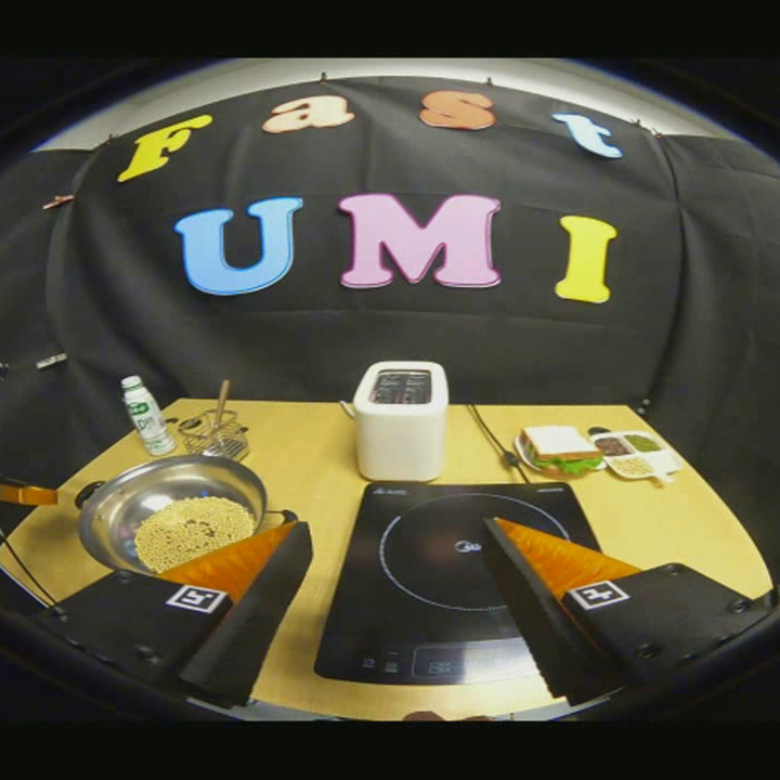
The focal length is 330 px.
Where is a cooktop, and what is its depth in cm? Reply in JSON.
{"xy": [447, 585], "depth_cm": 27.0}
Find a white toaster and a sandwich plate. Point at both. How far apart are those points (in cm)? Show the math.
White toaster: pixel (401, 423), depth ≈ 41.8 cm
Sandwich plate: pixel (561, 446), depth ≈ 47.9 cm
Offset across the image ≈ 26.6 cm
Depth offset = 47.9 - 41.8 = 6.1 cm
Straight-line distance = sqrt(offset across the image^2 + depth offset^2) = sqrt(26.6^2 + 6.1^2) = 27.3 cm
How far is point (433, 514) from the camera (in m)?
0.374
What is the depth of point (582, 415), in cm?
67.7
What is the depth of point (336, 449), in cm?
58.7
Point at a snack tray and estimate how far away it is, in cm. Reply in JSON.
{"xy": [640, 447], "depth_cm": 50.4}
